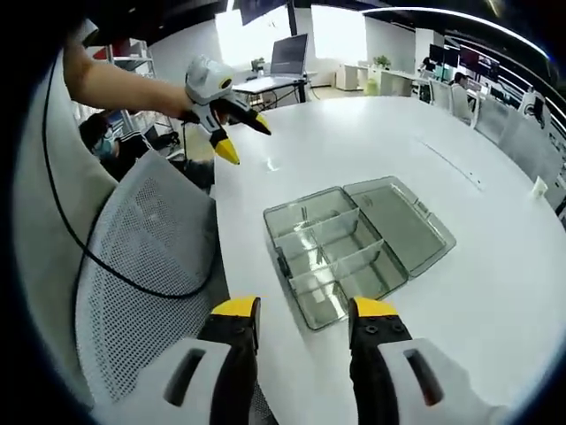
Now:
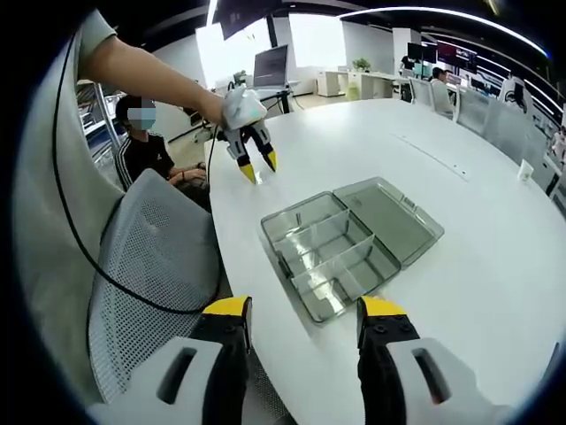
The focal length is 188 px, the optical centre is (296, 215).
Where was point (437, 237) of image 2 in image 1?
[448, 248]
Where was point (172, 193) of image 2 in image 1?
[173, 176]
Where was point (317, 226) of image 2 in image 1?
[322, 224]
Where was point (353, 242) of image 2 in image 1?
[360, 244]
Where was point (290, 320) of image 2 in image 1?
[284, 322]
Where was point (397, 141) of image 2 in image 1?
[414, 141]
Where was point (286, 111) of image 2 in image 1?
[302, 100]
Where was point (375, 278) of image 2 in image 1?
[379, 286]
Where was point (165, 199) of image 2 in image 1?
[166, 182]
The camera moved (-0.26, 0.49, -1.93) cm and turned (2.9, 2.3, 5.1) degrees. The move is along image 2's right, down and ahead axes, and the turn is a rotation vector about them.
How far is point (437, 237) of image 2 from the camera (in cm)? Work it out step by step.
Match in image 1: (448, 248)
Lens distortion: too large to triangulate
Depth by eye ≈ 21.5 cm
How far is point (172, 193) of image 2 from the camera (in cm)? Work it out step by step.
Match in image 1: (173, 176)
Lens distortion: too large to triangulate
Depth by eye ≈ 28.3 cm
